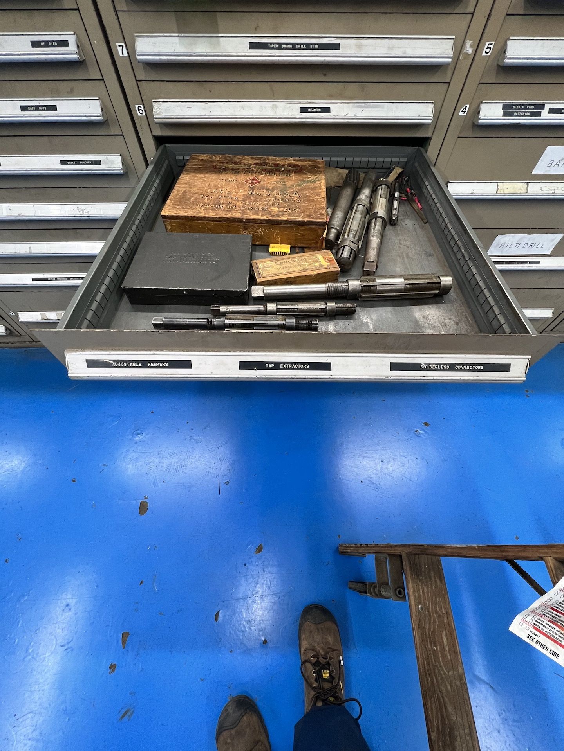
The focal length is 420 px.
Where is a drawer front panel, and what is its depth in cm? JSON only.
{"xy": [291, 46], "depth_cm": 80.0}
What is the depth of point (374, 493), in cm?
117.1
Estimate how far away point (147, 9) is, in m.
0.763
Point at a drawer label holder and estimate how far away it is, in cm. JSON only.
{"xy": [290, 366], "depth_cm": 67.3}
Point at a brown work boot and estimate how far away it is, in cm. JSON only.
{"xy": [321, 657], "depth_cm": 90.4}
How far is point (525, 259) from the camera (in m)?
1.234
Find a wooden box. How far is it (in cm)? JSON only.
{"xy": [251, 199], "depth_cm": 84.7}
